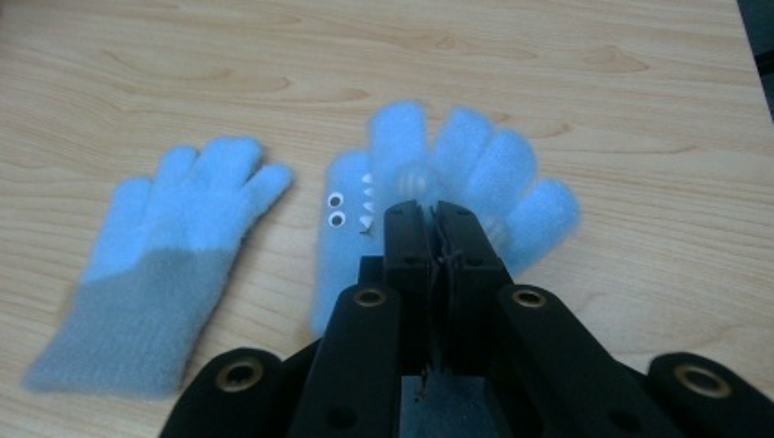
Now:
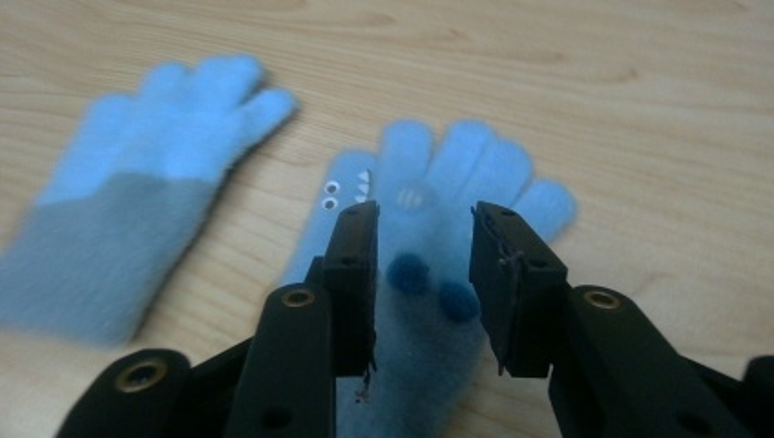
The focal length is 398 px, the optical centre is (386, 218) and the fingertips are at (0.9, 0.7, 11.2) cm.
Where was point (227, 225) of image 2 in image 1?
[245, 284]
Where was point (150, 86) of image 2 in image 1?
[166, 168]
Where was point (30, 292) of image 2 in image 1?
[95, 357]
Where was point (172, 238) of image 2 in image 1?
[203, 300]
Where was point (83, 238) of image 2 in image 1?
[130, 307]
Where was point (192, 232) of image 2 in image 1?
[218, 294]
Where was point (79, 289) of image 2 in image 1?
[134, 351]
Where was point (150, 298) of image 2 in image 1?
[190, 352]
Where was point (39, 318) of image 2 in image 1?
[106, 378]
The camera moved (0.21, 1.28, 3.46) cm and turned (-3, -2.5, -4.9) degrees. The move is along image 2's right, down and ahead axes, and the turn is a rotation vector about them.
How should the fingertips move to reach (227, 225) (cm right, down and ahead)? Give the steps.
Same point in image 1: (245, 284)
Lens distortion: small
Corrected for the turn = (245, 284) rotated by (3, 2.5, 4.9) degrees = (261, 251)
Shift in x = 261 - 227 = 34 px
Pixels from centre = 261 - 386 = -125 px
Depth = (focal length * move right - pixels from centre * move ahead) / shift = (398 * 0.21 - (-125) * 3.46) / 34 = (83.58 - (-432.5)) / 34 = 516.08 / 34 = 15.2 cm
Right of the camera = (x - centre x) * depth / focal length = (227 - 386) * 15.2 / 398 = -6.1 cm
Down from the camera = (y - centre y) * depth / focal length = (225 - 218) * 15.2 / 398 = 0.3 cm
From the fingertips = (right, down, depth) - fingertips = (-6.1, 0.3, 15.2) - (0.9, 0.7, 11.2) = (-7.0, -0.4, 4.0) cm
Would closing now pinch that exact spot? no
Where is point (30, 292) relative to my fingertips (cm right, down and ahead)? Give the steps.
Same point in image 1: (95, 357)
Lens distortion: small
Corrected for the turn = (95, 357) rotated by (3, 2.5, 4.9) degrees = (116, 307)
Shift in x = 116 - 30 = 86 px
Pixels from centre = 116 - 386 = -270 px
Depth = (focal length * move right - pixels from centre * move ahead) / shift = (398 * 0.21 - (-270) * 3.46) / 86 = (83.58 - (-934.2)) / 86 = 1017.78 / 86 = 11.8 cm
Right of the camera: about -10.7 cm
Down from the camera: about 2.3 cm
From the fingertips = (right, down, depth) - fingertips = (-10.7, 2.3, 11.8) - (0.9, 0.7, 11.2) = (-11.6, 1.6, 0.6) cm
Would closing now pinch that exact spot? no
